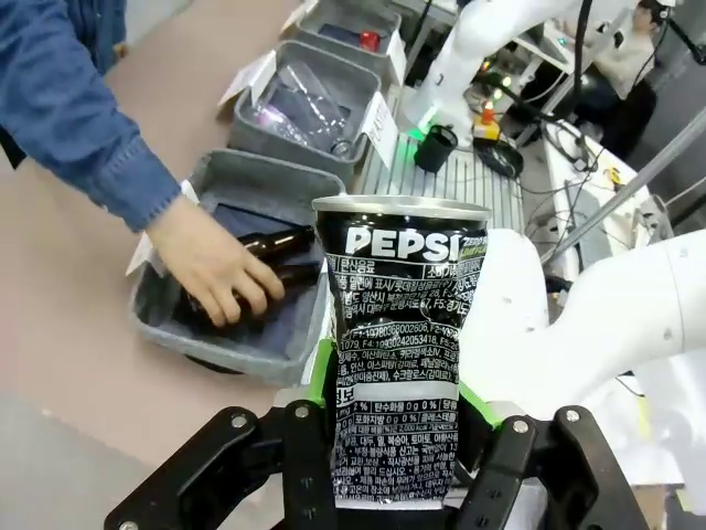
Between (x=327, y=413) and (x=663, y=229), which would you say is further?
(x=663, y=229)

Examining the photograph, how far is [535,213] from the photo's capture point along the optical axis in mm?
1052

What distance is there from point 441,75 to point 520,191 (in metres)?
0.418

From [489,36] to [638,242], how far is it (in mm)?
777

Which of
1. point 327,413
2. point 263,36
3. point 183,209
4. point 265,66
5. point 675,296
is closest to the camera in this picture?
point 327,413

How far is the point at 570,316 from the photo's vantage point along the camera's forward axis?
1.091 feet

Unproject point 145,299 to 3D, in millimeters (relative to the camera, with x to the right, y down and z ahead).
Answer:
(-262, 36, 457)

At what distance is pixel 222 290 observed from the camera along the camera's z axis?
1.414ft

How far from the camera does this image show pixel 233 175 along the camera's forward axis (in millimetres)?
591

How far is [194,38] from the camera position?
2.616 feet

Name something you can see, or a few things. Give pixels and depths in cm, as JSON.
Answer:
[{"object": "CAN basket", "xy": [332, 14], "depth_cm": 95.3}, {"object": "BOTTLE basket", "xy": [277, 337], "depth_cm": 54.0}, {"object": "silver can", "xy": [403, 310], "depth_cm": 10.6}]

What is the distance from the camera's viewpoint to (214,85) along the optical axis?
0.737 meters

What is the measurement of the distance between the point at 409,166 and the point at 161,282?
710mm

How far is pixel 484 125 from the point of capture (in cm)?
111.0

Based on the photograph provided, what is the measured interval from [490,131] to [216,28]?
32.61 inches

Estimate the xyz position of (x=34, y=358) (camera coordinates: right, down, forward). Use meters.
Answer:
(-0.434, 0.119, 0.412)

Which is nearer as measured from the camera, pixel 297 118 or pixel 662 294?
pixel 662 294

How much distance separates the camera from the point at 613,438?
2.128 feet
